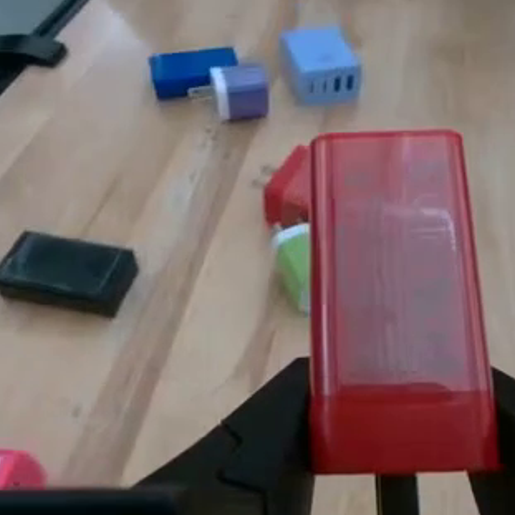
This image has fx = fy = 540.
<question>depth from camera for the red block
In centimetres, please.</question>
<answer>7.8 cm</answer>
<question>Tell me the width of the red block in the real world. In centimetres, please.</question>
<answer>2.5 cm</answer>
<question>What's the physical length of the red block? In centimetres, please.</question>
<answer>5.2 cm</answer>
